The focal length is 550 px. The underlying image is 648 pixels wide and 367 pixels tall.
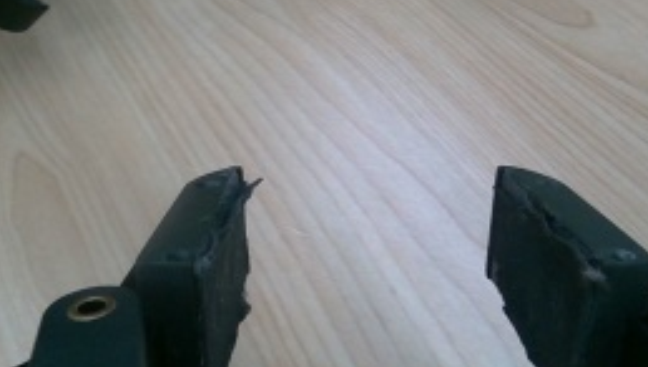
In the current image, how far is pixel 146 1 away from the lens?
26.2cm

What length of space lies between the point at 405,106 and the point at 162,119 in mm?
101

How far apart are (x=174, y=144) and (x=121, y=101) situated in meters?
0.037

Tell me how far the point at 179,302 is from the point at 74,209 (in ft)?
0.540

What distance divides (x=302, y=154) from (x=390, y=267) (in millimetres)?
56

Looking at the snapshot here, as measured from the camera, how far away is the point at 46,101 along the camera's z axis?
24.4cm

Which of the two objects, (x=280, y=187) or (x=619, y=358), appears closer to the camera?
(x=619, y=358)

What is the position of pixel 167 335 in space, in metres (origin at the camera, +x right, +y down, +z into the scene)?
(-0.021, 0.020, 0.074)

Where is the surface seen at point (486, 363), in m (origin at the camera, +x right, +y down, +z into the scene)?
(0.049, 0.055, 0.166)

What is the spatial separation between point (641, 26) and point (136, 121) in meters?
0.207

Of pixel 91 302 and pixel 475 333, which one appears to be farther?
pixel 475 333

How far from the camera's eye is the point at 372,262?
0.187m

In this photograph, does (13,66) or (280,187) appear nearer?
(280,187)

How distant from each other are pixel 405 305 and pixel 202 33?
0.151 metres

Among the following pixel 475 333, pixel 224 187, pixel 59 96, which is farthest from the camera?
pixel 59 96

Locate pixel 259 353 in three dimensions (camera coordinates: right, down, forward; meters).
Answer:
(-0.021, 0.055, 0.179)

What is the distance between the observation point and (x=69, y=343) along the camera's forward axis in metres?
0.063

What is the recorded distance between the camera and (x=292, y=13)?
0.243 metres

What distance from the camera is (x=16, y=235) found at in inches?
8.47

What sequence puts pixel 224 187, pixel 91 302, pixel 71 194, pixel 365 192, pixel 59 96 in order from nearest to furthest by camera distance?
1. pixel 91 302
2. pixel 224 187
3. pixel 365 192
4. pixel 71 194
5. pixel 59 96

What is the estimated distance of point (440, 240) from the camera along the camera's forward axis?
0.186 m

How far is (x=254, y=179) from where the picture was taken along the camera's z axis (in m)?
0.208

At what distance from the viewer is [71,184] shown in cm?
22.1
